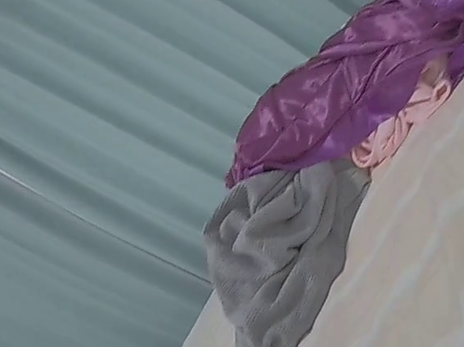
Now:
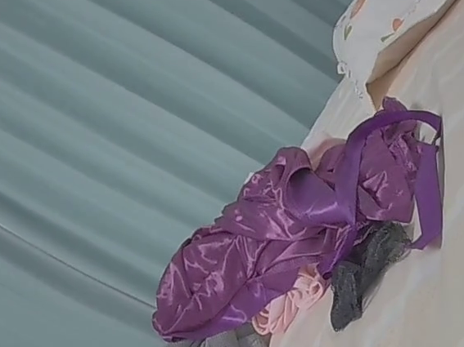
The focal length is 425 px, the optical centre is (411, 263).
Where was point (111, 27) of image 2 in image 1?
out of view
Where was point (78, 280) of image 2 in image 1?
[94, 238]
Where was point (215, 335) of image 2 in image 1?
[312, 166]
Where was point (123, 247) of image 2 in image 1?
[143, 202]
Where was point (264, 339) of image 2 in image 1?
[365, 171]
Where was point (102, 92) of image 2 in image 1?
[129, 39]
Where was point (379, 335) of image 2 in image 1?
out of view
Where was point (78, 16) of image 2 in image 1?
out of view
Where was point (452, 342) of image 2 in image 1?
out of view
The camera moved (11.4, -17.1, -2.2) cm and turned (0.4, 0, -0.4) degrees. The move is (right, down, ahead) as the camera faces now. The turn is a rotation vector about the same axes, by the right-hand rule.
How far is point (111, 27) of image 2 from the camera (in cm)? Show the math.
In image 1: out of view, so can't triangulate
Depth: about 113.0 cm
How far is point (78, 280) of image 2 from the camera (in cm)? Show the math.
In image 1: (94, 238)
Lens distortion: too large to triangulate
Depth: about 150.4 cm
